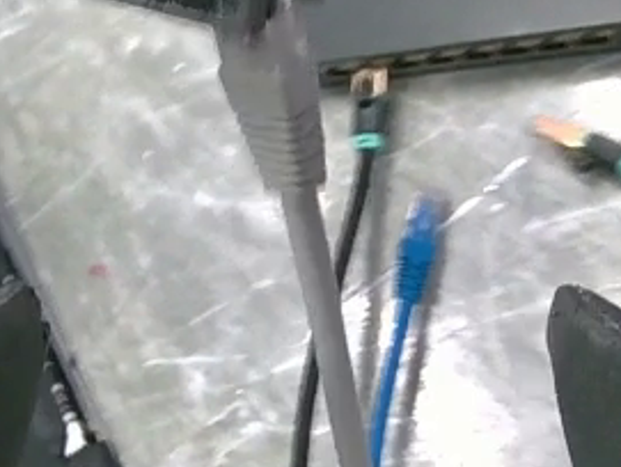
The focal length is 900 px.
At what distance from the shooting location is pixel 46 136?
1.503ft

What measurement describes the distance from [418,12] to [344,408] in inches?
8.39

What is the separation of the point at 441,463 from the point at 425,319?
0.052 metres

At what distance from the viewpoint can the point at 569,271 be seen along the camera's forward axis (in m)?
0.319

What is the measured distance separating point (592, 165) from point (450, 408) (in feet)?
0.330

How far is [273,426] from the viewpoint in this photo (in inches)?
14.21

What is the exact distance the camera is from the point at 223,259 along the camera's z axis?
1.278ft

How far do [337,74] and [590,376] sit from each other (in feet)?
0.837

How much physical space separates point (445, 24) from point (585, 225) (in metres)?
0.091

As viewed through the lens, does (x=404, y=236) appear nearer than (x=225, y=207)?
Yes

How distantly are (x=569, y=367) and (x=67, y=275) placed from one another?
328mm

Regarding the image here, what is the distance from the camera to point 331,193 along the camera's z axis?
372 millimetres

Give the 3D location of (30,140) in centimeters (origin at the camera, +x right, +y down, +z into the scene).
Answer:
(-14.3, -4.8, 46.3)

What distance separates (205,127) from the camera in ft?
1.347

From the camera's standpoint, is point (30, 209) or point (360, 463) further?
point (30, 209)

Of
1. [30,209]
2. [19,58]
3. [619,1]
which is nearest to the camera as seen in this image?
[619,1]

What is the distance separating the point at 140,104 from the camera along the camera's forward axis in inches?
17.05

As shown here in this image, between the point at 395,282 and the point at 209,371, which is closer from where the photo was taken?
the point at 395,282

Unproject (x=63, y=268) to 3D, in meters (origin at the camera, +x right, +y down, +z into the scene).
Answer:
(-0.118, 0.017, 0.433)

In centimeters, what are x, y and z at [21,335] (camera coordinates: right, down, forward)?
(-4.5, 1.6, 14.1)

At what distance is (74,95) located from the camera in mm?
455

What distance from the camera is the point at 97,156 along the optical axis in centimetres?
43.9

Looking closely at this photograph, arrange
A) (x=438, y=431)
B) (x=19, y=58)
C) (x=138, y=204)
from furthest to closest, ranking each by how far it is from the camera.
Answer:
(x=19, y=58), (x=138, y=204), (x=438, y=431)
